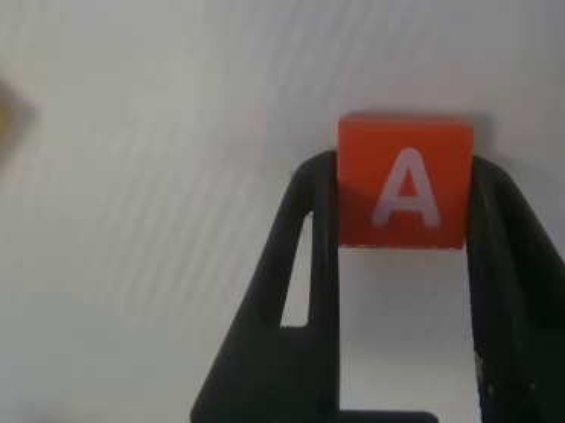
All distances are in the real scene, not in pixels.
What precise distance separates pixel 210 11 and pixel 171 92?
0.022m

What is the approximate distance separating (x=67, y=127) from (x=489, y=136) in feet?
0.355

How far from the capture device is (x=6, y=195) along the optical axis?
5.71 inches

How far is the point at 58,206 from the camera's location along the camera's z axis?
0.471 feet

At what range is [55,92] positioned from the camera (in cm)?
13.4

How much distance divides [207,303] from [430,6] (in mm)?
99

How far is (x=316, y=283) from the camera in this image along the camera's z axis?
3.38 inches

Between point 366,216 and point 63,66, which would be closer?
point 366,216

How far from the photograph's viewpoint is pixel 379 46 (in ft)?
0.383

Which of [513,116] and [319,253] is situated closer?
[319,253]

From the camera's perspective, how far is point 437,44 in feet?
0.374

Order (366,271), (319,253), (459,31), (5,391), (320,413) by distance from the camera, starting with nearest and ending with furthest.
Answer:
(320,413), (319,253), (459,31), (366,271), (5,391)

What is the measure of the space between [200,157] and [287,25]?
1.59 inches

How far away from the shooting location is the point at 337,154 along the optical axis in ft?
0.358

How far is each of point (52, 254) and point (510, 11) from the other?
137 mm

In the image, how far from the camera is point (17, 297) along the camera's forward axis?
154 millimetres

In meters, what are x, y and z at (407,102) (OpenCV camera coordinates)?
(0.031, -0.027, 0.119)

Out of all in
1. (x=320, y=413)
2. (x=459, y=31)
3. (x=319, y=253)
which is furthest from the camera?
(x=459, y=31)

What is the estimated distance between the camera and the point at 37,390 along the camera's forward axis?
16.4cm

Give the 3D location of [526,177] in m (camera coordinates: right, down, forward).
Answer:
(0.063, -0.009, 0.120)

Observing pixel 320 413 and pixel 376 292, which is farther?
pixel 376 292

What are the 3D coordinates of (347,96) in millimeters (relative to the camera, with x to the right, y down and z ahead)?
(16, -29, 121)

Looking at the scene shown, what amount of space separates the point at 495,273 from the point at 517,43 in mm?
63
